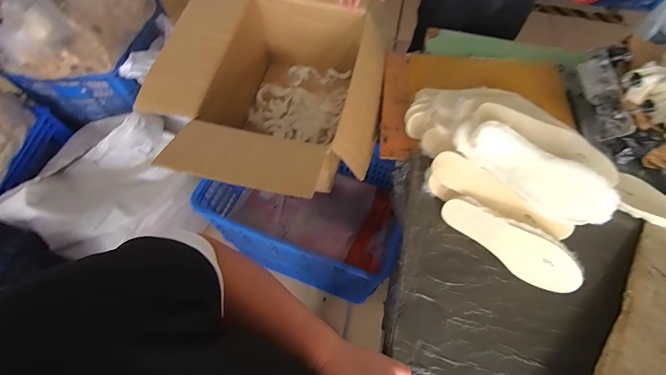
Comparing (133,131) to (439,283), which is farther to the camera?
(133,131)

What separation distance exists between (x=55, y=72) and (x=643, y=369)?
1.625 m

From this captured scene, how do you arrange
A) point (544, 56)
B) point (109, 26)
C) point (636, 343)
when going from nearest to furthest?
point (636, 343) → point (544, 56) → point (109, 26)

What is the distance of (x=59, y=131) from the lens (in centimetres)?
112.6

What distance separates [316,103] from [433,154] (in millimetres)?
457

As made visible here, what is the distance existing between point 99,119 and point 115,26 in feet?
1.304

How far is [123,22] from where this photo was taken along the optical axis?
110.9cm

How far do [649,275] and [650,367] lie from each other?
0.577 ft

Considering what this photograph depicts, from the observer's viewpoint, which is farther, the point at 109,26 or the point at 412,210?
the point at 109,26

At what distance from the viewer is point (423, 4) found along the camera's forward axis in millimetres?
1039

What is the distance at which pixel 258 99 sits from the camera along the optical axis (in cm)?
101.3

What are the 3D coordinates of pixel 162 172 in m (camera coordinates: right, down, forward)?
(-0.654, -0.059, 1.197)

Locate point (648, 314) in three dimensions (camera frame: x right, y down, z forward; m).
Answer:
(0.566, 0.228, 0.561)

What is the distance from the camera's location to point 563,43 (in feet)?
5.652

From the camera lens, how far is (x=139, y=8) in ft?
3.757

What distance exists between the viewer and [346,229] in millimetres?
1100

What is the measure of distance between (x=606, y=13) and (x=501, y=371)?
8.535 feet

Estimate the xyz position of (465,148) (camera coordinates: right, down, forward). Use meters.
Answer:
(0.256, -0.075, 0.602)

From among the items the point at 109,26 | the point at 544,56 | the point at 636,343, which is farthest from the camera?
the point at 109,26

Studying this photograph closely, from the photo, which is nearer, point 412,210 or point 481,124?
point 481,124

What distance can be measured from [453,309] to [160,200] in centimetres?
103.4

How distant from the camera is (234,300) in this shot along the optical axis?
35.6 centimetres

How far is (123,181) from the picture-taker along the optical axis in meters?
1.156
